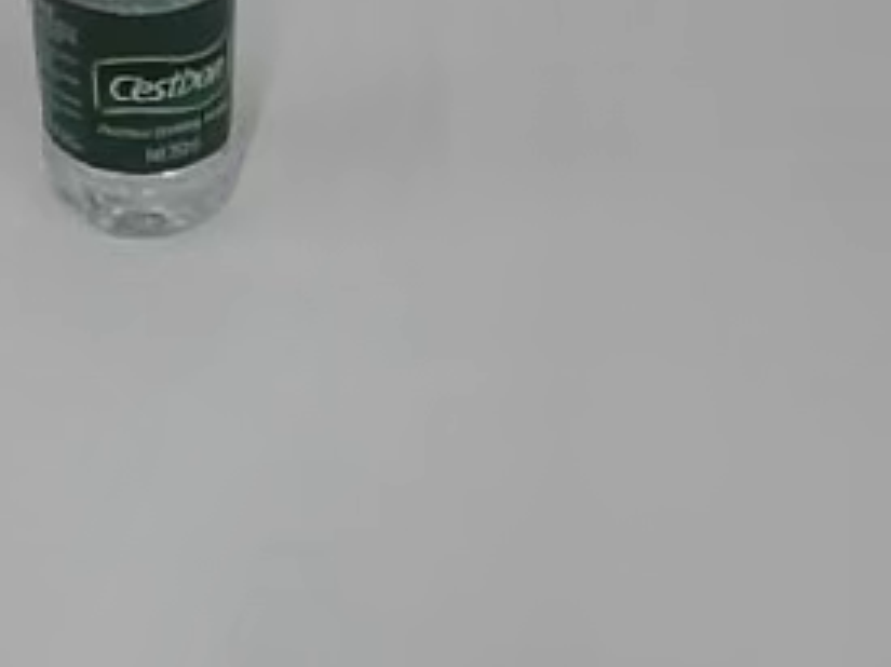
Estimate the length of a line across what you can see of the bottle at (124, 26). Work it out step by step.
Actual size ≈ 5.6 cm
Edge pixels: (34, 32), (235, 19)
Apparent size = √((235 - 34)² + (32 - 19)²) = 201 px
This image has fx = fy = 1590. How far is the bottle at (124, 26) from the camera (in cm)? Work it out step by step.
Depth = focal length × actual size / apparent size = 1590 × 5.6 / 201 = 44.3 cm
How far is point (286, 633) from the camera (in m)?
0.403
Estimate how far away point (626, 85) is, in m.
0.543
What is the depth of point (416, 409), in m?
0.451
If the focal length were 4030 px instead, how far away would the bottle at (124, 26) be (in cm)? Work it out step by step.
Depth = focal length × actual size / apparent size = 4030 × 5.6 / 201 = 112.3 cm
